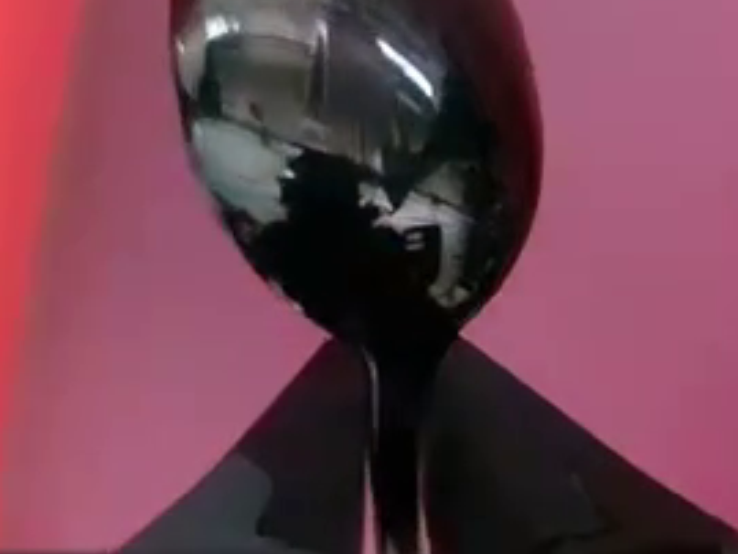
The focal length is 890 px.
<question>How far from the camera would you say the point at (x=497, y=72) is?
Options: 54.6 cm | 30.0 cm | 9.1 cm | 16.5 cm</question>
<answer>9.1 cm</answer>
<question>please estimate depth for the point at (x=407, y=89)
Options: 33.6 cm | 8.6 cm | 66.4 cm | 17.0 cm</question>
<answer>8.6 cm</answer>
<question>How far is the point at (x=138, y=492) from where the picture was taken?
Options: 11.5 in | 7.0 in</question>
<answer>7.0 in</answer>
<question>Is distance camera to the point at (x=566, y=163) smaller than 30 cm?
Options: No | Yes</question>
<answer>Yes</answer>
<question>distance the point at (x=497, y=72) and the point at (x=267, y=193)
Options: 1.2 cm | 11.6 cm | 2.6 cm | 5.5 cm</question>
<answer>2.6 cm</answer>
